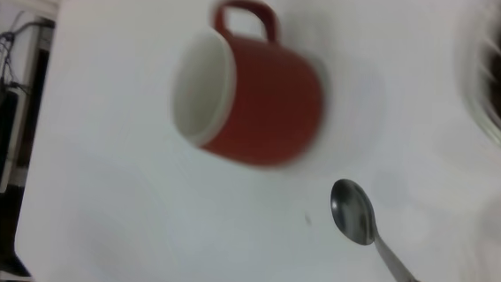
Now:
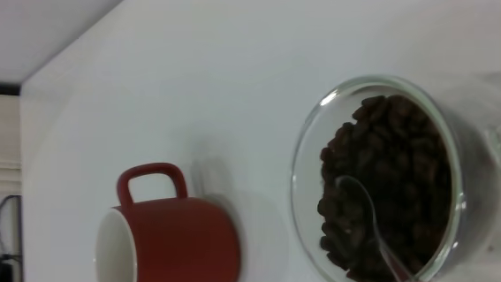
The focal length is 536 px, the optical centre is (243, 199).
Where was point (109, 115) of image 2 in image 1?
out of view
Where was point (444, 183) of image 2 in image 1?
out of view
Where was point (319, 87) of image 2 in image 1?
out of view
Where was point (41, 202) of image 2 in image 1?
[78, 30]
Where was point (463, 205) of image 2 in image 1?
out of view
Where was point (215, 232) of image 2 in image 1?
[306, 89]
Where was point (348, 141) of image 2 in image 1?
out of view
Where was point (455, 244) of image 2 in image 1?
out of view
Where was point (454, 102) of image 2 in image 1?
out of view
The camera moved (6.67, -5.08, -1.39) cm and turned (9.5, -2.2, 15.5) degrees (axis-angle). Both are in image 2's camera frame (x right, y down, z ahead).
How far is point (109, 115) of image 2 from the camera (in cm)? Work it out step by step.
In image 1: out of view, so can't triangulate
Depth ≈ 63.1 cm
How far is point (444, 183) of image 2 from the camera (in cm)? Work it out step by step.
In image 1: out of view, so can't triangulate
Depth ≈ 19.4 cm
